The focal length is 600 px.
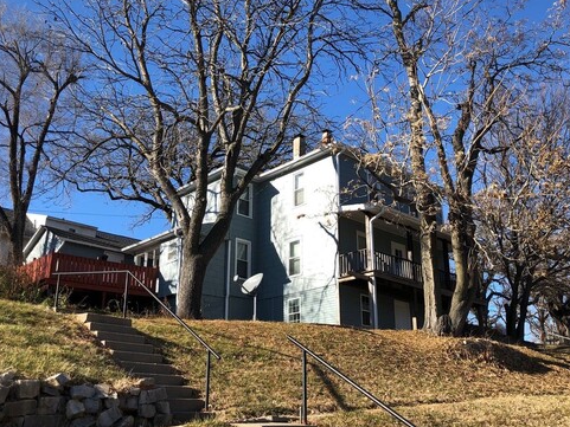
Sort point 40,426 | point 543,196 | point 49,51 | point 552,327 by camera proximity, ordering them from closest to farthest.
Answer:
point 40,426, point 543,196, point 49,51, point 552,327

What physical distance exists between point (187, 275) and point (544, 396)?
9411mm

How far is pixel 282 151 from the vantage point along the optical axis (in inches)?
1148

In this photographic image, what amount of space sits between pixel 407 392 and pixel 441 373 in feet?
7.54

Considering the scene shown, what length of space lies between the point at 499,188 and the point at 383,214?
10.00 meters

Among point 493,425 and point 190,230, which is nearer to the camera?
point 493,425

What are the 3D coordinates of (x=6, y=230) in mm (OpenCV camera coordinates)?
(-12701, 756, 27240)

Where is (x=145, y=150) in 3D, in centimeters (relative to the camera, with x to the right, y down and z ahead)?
(-425, -191, 1829)

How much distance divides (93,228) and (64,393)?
2875cm

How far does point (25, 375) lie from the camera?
8.41 m

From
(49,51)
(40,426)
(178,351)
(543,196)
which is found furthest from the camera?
(49,51)

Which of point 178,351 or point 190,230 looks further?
point 190,230

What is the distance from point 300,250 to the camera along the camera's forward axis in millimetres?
25519

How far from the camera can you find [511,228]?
14.1 metres

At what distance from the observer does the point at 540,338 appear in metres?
42.4

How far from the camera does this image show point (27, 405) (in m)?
7.92

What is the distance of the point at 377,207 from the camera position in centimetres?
2328

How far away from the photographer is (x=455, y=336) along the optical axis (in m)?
17.1

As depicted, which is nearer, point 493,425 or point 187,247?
point 493,425

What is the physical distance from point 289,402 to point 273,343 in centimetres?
351

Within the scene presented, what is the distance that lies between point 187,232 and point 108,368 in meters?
8.13

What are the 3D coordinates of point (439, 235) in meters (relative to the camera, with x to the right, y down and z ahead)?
(7.02, 1.03, 27.76)

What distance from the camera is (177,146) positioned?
973 inches
